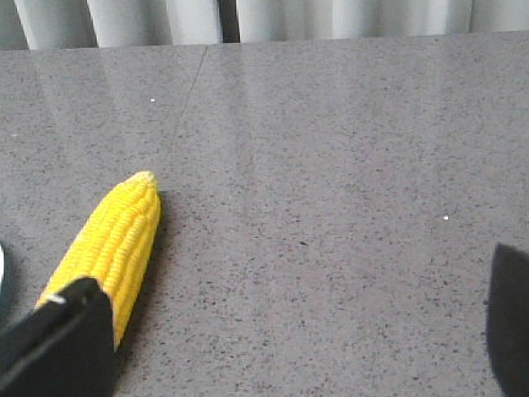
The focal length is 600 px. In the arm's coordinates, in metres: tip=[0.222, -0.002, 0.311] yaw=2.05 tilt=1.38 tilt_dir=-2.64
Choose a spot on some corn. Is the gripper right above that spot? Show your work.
Corn: pixel (110, 244)
Going straight down, the gripper lands: below the picture
Offset right in the picture ≈ -0.131 m
Offset up in the picture ≈ 0.204 m
Picture right, in the arm's axes = (cos(yaw), sin(yaw)) = (cos(2.05), sin(2.05)) = (-0.461, 0.887)
Picture up, in the arm's axes = (-sin(yaw), cos(yaw)) = (-0.887, -0.461)
Move = offset right * picture right + offset up * picture up = -0.131 * (-0.461, 0.887) + 0.204 * (-0.887, -0.461) = (-0.121, -0.210) m
Target = tip + move = (0.222, -0.002) + (-0.121, -0.210) = (0.101, -0.212) m
Distance to move = sqrt((-0.121)^2 + (-0.210)^2) = 0.242 m
Lined up (within 0.02 m)? 0.242 >= 0.02, so no
